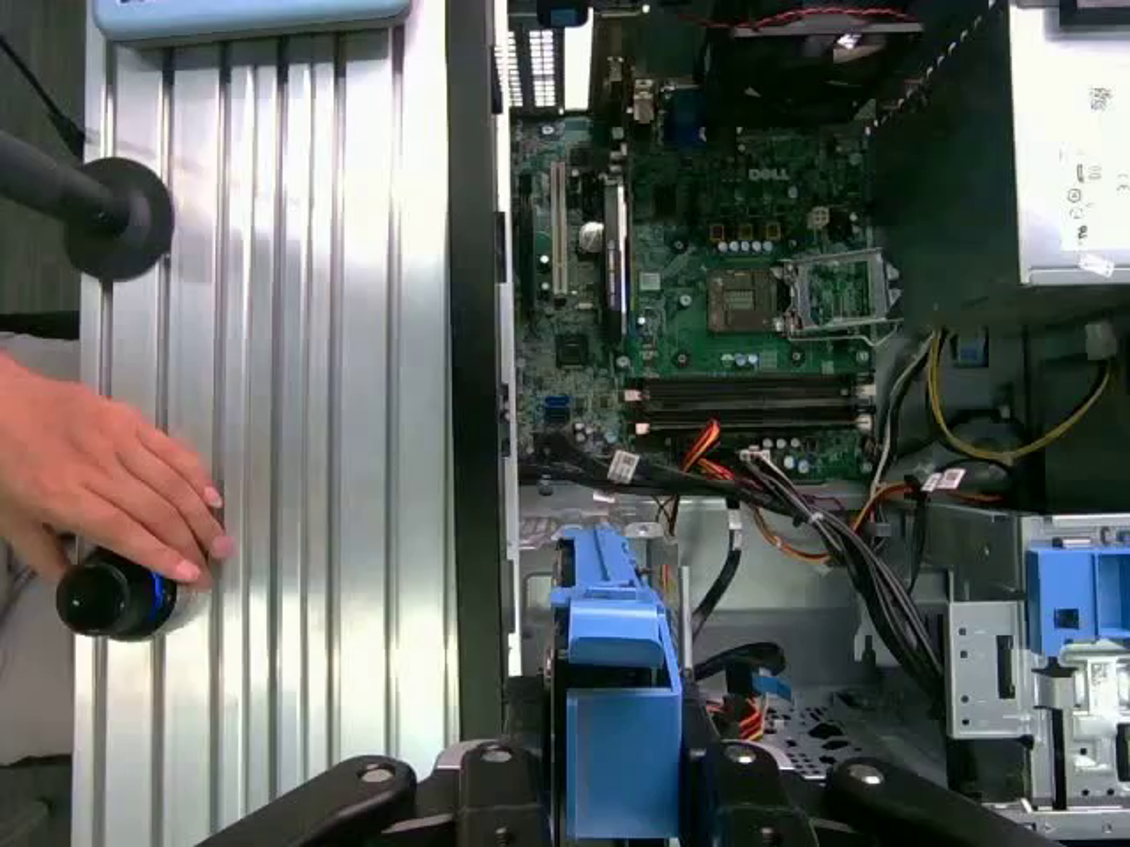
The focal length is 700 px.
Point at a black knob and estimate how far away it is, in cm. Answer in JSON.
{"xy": [110, 595], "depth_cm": 42.1}
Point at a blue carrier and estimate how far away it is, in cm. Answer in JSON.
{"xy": [620, 682], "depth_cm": 13.0}
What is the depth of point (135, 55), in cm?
47.9
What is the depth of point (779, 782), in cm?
10.6
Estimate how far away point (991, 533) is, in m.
0.333
